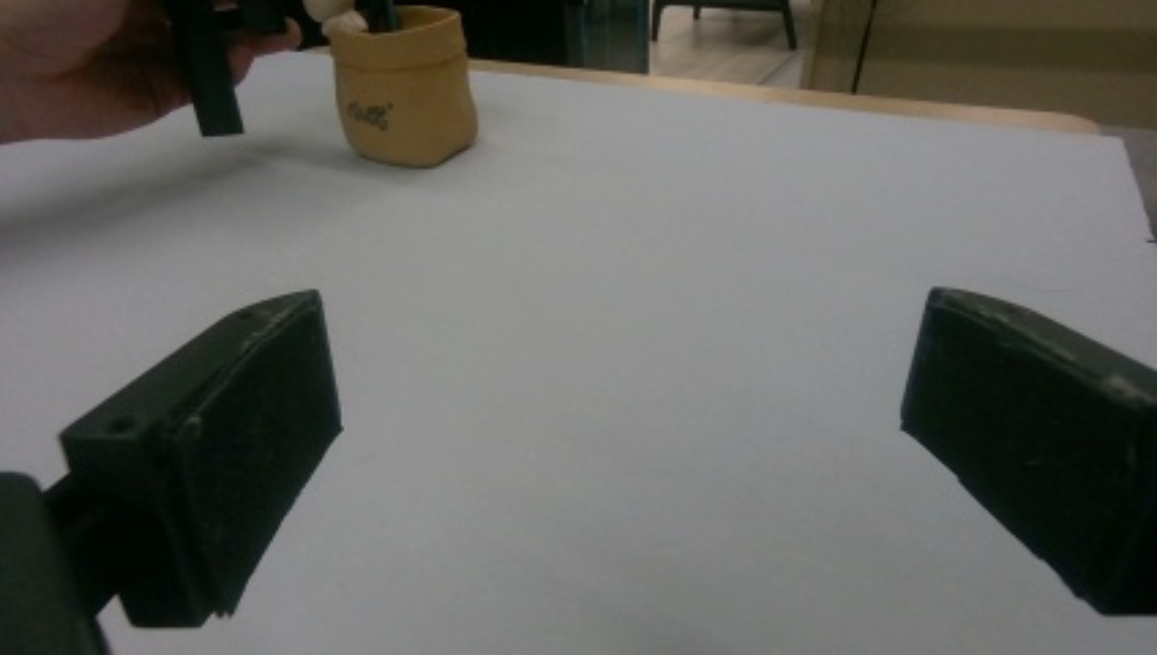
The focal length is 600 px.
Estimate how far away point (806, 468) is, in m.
0.170
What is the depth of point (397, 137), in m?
0.350
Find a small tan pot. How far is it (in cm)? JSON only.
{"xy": [407, 113], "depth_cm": 34.1}
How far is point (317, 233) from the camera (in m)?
0.307
